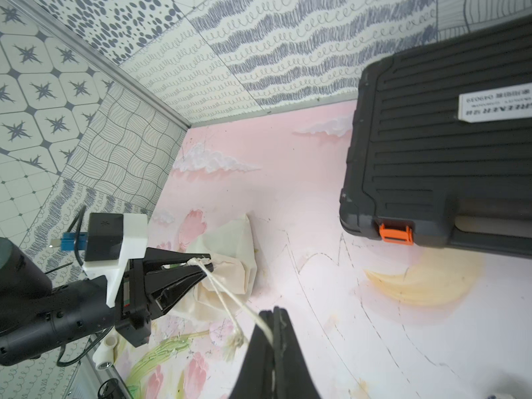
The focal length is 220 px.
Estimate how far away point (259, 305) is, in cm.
41.8
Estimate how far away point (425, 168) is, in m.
0.271
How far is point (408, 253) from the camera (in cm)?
31.8
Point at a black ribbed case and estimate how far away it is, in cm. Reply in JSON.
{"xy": [472, 155], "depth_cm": 25.0}
